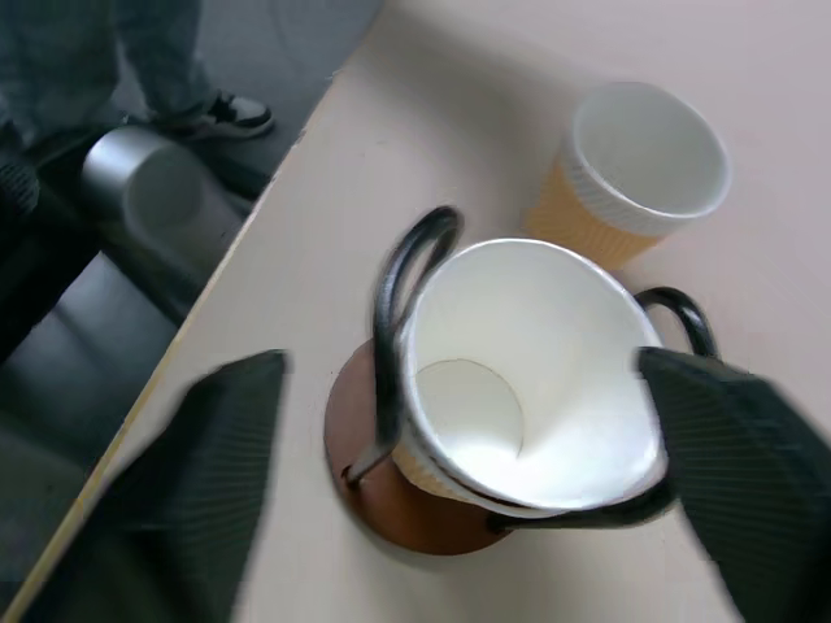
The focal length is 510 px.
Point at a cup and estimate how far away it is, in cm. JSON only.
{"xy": [642, 168], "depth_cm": 23.5}
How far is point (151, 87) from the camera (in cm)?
105.6
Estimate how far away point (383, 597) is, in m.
0.203
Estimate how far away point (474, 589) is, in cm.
20.9
